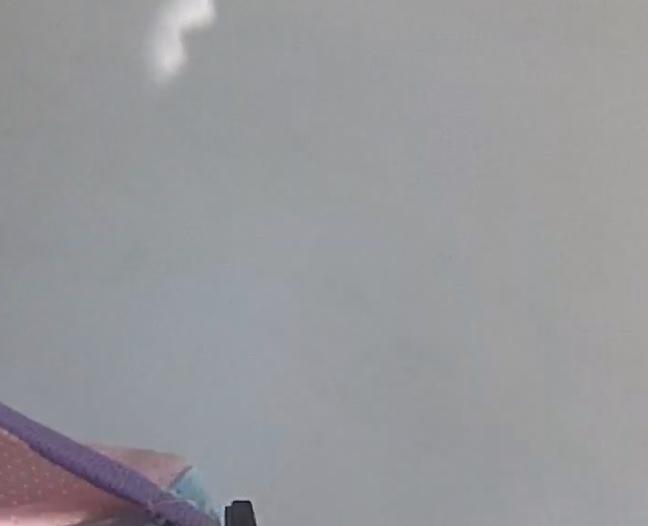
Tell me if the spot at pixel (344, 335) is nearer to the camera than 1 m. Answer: Yep.
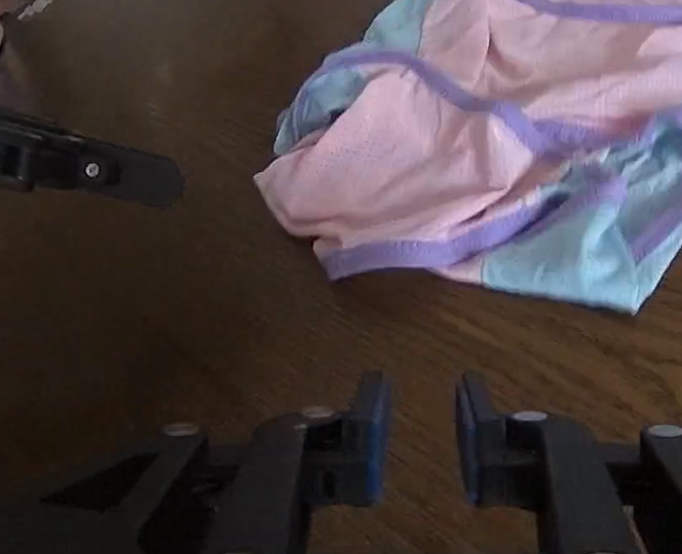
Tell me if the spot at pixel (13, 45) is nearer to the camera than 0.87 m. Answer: Yep.
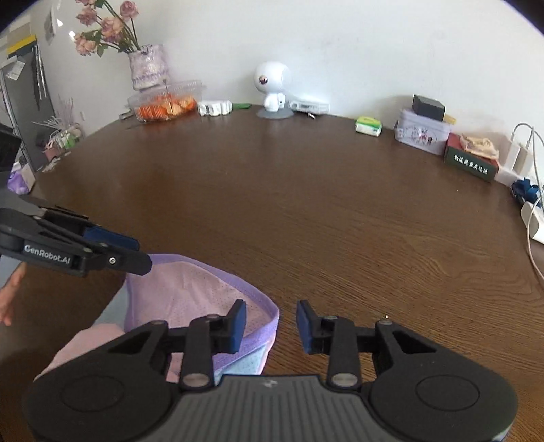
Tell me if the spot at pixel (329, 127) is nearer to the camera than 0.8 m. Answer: Yep.
